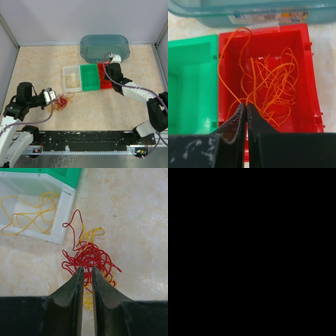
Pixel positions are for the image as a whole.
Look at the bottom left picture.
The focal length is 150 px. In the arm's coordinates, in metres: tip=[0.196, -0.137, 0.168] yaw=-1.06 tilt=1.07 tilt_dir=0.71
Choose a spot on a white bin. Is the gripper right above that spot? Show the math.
White bin: at (63, 217)
Going straight down, the gripper lands at: (114, 274)
Gap right in the picture ~ -0.094 m
Gap up in the picture ~ 0.113 m
Picture right, in the arm's axes = (cos(yaw), sin(yaw)) = (cos(-1.06), sin(-1.06)) = (0.489, -0.872)
Picture up, in the arm's axes = (-sin(yaw), cos(yaw)) = (0.872, 0.489)
Move = gap right * picture right + gap up * picture up = -0.094 * (0.489, -0.872) + 0.113 * (0.872, 0.489) = (0.053, 0.137) m
Goal = tip + move = (0.196, -0.137) + (0.053, 0.137) = (0.249, 0.000) m
Distance to move = sqrt(0.053**2 + 0.137**2) = 0.147 m
Lined up (within 0.02 m)? 0.147 >= 0.02, so no
